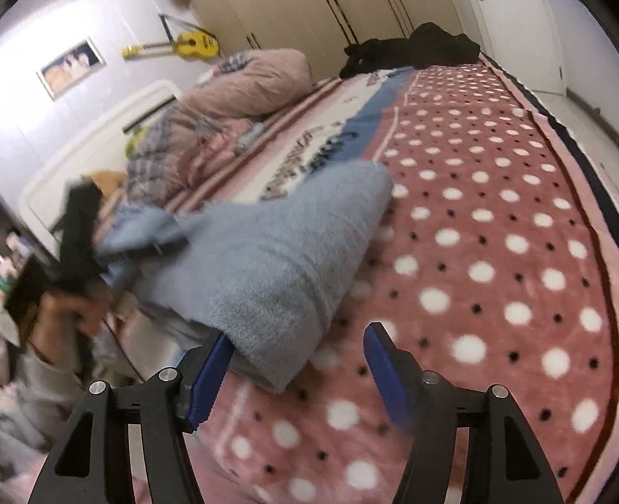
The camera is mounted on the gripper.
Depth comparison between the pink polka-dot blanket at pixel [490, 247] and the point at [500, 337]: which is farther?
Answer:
pink polka-dot blanket at pixel [490, 247]
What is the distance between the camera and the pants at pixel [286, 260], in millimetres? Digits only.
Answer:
143
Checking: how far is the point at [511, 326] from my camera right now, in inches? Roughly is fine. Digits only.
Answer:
4
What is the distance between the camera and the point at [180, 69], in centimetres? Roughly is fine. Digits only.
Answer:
161
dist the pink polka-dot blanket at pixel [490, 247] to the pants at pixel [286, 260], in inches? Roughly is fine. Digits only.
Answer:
6
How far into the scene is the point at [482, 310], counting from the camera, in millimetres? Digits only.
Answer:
133
